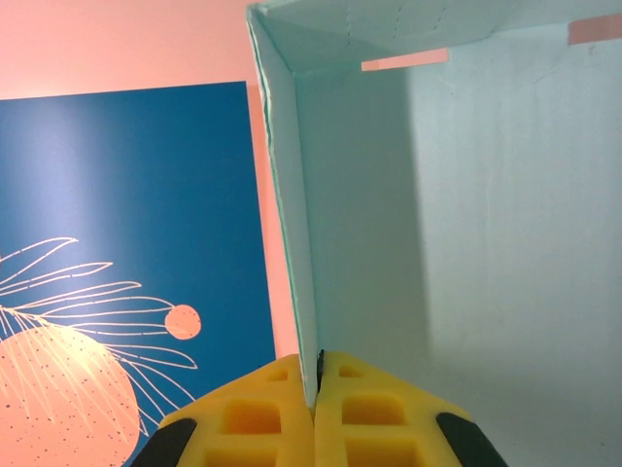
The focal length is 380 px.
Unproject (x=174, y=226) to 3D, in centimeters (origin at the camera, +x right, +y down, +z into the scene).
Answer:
(-13.4, -0.7, 37.3)

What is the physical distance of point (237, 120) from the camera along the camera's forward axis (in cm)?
36.5

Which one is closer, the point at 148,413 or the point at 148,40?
the point at 148,40

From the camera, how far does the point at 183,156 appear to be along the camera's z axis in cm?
36.6

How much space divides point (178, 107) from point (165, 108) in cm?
1.2

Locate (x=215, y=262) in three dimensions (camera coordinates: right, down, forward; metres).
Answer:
(-0.095, 0.029, 0.379)

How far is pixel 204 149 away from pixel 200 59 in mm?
83

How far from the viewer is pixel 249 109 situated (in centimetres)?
36.5

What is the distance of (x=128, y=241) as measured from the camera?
372 millimetres

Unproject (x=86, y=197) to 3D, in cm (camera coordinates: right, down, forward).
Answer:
(-21.6, -3.4, 36.4)

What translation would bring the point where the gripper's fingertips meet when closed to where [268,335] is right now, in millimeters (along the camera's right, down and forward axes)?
(-45, 70, 298)

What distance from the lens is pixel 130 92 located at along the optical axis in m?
0.36

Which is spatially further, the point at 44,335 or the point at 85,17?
the point at 44,335

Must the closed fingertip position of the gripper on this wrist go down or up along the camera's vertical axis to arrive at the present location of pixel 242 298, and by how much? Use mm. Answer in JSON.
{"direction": "down", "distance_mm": 31}

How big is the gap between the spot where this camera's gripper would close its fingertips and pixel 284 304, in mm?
301

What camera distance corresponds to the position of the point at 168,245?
375 millimetres

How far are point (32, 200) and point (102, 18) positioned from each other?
0.18 metres

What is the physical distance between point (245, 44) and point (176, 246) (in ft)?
0.67

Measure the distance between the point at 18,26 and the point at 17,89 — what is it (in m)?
0.06

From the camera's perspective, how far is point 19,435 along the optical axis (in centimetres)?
38.2

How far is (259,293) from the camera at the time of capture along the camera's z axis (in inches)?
15.18

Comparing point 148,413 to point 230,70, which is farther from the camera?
point 148,413

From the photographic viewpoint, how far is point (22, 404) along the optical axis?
1.245ft

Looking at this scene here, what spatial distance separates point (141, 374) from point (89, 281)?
107 millimetres
